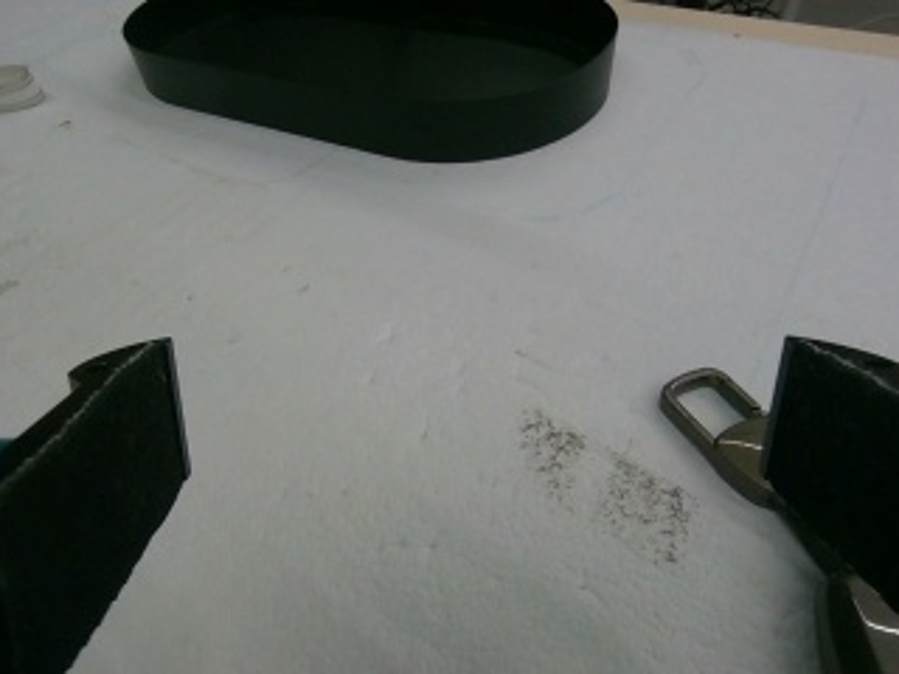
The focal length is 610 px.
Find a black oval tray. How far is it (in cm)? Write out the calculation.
Position in the image: (425, 80)
Opposite edges: (144, 81), (608, 81)
Size in the image = 608 − 144 = 464 px
Actual size ≈ 25.1 cm
Depth = focal length × actual size / size in the image = 610 × 25.1 / 464 = 33.0 cm
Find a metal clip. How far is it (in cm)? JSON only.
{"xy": [731, 450], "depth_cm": 16.0}
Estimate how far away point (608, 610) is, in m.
0.142
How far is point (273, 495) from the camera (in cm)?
17.1
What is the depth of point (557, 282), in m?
0.218
